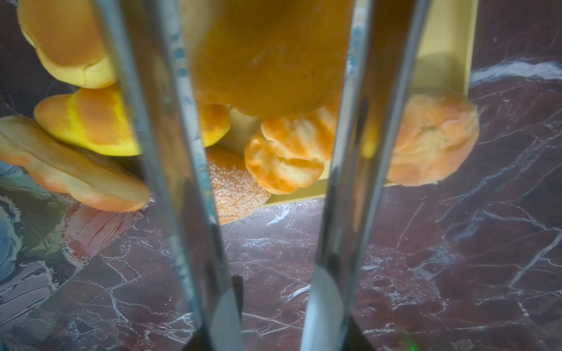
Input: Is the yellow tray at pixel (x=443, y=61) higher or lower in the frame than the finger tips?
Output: Higher
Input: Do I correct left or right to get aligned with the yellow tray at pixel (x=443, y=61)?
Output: Right
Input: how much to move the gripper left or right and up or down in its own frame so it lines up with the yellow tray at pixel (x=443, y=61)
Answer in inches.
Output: 4.7 inches to the right and 3.6 inches up
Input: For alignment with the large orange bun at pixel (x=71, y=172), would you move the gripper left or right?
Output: Left
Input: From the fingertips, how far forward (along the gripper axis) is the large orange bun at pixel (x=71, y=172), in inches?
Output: 2.1 inches
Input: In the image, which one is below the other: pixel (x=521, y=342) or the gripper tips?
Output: Pixel (x=521, y=342)
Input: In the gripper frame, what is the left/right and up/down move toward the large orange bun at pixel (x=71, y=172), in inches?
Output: 5.4 inches to the left and 1.2 inches up
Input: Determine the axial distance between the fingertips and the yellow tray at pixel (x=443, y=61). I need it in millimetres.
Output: 98 millimetres
